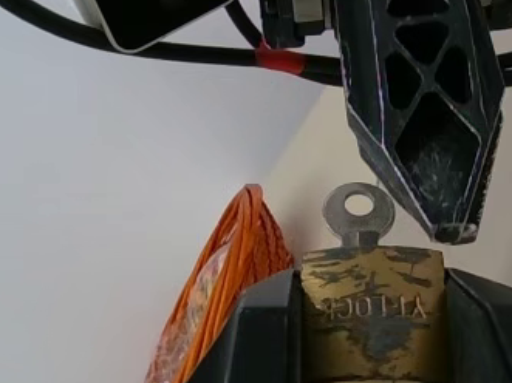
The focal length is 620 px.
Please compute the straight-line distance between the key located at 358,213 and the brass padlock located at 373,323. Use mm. Just about 23 mm.
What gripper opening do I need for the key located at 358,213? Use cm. It's about 1.2 cm across.
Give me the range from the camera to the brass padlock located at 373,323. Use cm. Around 9.1 cm.
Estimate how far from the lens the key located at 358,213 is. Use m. Somewhere near 0.107 m.
